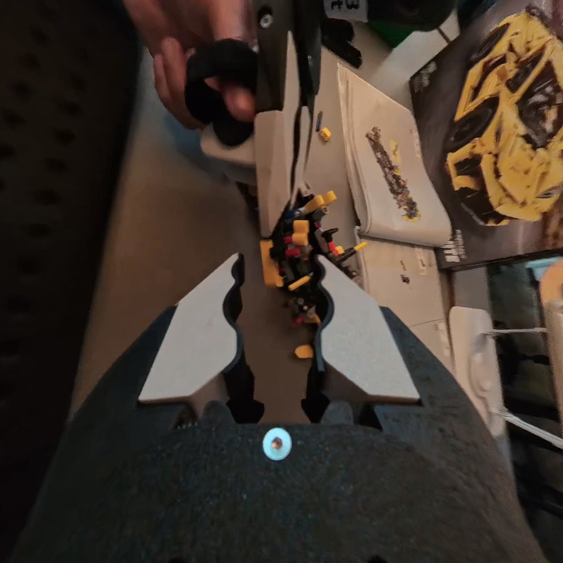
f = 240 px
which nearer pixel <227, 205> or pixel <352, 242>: Pixel <227, 205>
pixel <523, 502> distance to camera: 161.2 cm
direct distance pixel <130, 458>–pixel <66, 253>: 14.7 cm
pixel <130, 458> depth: 5.1 cm
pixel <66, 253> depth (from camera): 14.4 cm
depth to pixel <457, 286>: 44.1 cm
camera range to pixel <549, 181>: 30.3 cm
